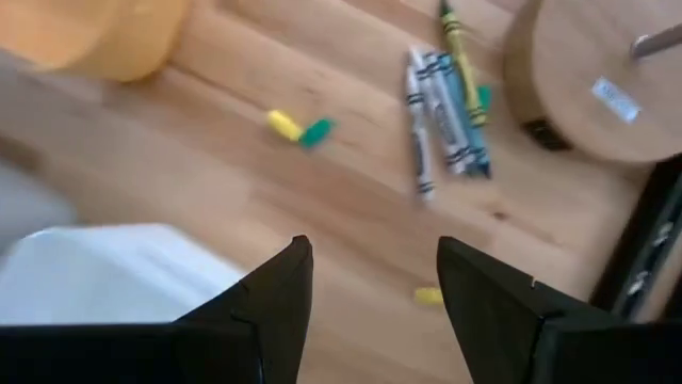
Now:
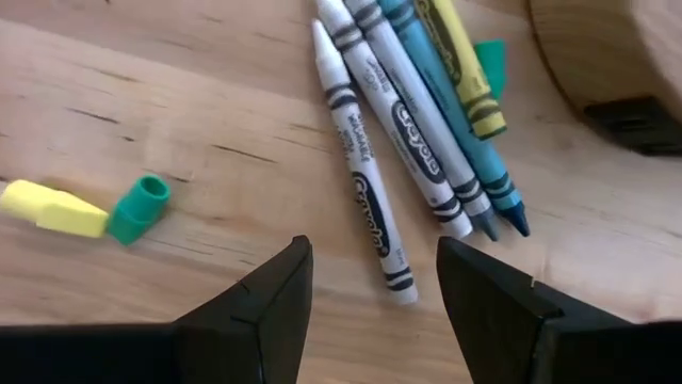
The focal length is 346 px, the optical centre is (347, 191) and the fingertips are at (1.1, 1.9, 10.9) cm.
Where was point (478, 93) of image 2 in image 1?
[475, 107]
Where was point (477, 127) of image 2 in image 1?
[472, 121]
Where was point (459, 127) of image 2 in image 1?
[464, 120]
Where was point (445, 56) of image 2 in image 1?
[463, 89]
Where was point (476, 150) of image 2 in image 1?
[470, 133]
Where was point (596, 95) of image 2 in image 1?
[525, 117]
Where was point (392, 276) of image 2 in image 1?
[422, 185]
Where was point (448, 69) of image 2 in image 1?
[463, 95]
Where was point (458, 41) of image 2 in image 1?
[469, 85]
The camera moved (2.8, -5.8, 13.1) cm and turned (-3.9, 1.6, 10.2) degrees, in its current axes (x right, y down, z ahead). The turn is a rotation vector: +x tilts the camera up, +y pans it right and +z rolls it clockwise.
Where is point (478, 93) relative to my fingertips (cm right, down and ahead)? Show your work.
Same point in image 1: (475, 107)
Lens distortion: small
With the camera's turn undone = (475, 107) rotated by (3.9, -1.6, -10.2) degrees = (448, 62)
Parallax in y = 62 - 93 = -31 px
Pixels from centre = 62 - 191 = -129 px
Depth = (focal length * move down - pixels from centre * move ahead) / parallax = (346 * (-5.8) - (-129) * 13.1) / (-31) = (-2006.8 - (-1689.9)) / (-31) = -316.9 / (-31) = 10.2 cm
Right of the camera = (x - centre x) * depth / focal length = (478 - 347) * 10.2 / 346 = 3.9 cm
Down from the camera = (y - centre y) * depth / focal length = (93 - 191) * 10.2 / 346 = -2.9 cm
From the fingertips = (right, down, depth) - fingertips = (3.9, -2.9, 10.2) - (1.1, 1.9, 10.9) = (2.8, -4.8, -0.7) cm
Is that point where the fingertips would close? no
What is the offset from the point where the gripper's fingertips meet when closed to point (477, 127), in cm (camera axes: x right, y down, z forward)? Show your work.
Same point in image 1: (472, 121)
Lens distortion: small
With the camera's turn undone = (472, 121) rotated by (3.9, -1.6, -10.2) degrees = (447, 76)
Parallax in y = 76 - 127 = -51 px
Pixels from centre = 76 - 191 = -115 px
Depth = (focal length * move down - pixels from centre * move ahead) / parallax = (346 * (-5.8) - (-115) * 13.1) / (-51) = (-2006.8 - (-1506.5)) / (-51) = -500.3 / (-51) = 9.8 cm
Right of the camera = (x - centre x) * depth / focal length = (477 - 347) * 9.8 / 346 = 3.7 cm
Down from the camera = (y - centre y) * depth / focal length = (127 - 191) * 9.8 / 346 = -1.8 cm
From the fingertips = (right, down, depth) - fingertips = (3.7, -1.8, 9.8) - (1.1, 1.9, 10.9) = (2.6, -3.7, -1.1) cm
Is that point where the fingertips would close? no
